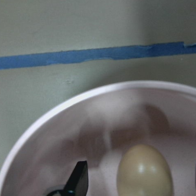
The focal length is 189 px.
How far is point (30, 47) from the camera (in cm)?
14.7
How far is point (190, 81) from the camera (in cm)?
15.4
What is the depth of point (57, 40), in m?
0.15
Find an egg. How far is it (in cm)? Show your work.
Pixel: (145, 167)
Opposite edges: (118, 170), (170, 170)
Size in pixels = 170 - 118 = 52 px
Physical size ≈ 4.3 cm
Depth = focal length × physical size / size in pixels = 189 × 4.3 / 52 = 15.6 cm
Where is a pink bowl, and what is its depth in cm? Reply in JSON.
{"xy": [116, 87], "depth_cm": 14.8}
